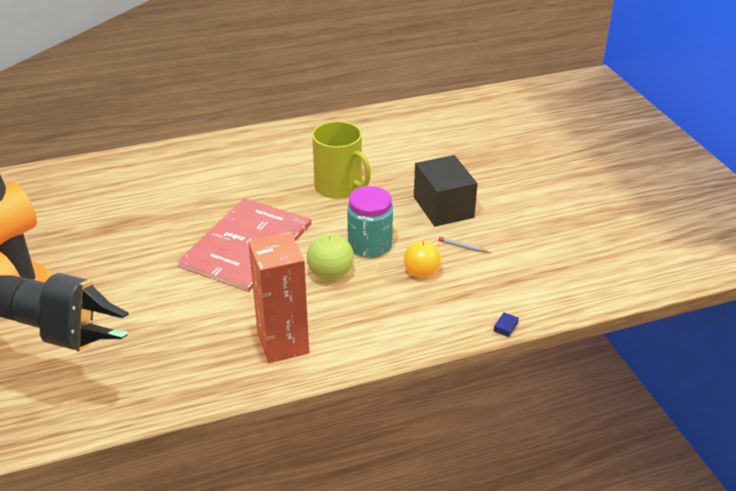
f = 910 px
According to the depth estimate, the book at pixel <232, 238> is 5.2 feet from the camera.
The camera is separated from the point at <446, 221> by 5.3 feet.
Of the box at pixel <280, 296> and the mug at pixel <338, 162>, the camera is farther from the mug.
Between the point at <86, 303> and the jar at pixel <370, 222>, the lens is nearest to the point at <86, 303>.
